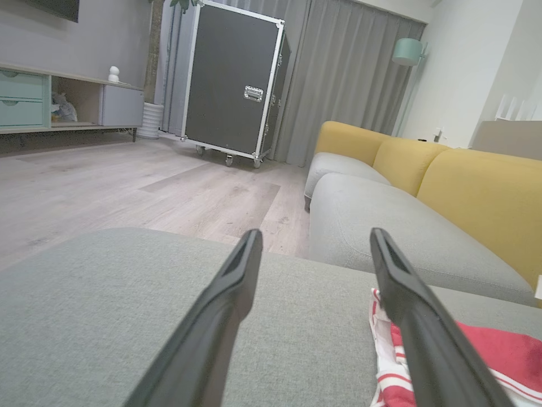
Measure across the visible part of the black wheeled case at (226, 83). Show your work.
Real size ≈ 71.8 cm
Edge pixels: (188, 77), (271, 92)
Size in the image = √((271 − 188)² + (92 − 77)²) = 84 px
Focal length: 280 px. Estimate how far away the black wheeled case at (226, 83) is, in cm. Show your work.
Distance = focal length × real size ÷ size in the image = 280 × 71.8 ÷ 84 = 239.3 cm
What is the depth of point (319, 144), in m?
2.883
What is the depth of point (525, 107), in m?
1.671
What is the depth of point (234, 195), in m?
1.837
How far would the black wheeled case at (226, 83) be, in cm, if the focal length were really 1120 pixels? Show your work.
Distance = focal length × real size ÷ size in the image = 1120 × 71.8 ÷ 84 = 957.3 cm
